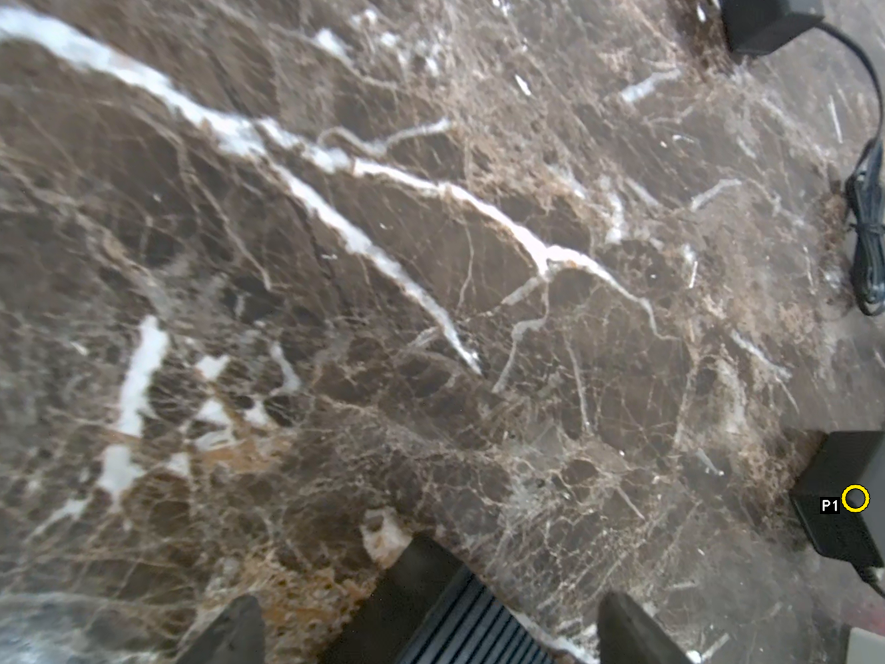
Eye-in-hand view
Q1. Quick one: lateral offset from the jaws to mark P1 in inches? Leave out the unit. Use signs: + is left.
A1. -7.2

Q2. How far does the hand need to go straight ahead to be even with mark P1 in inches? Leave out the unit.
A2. 3.2

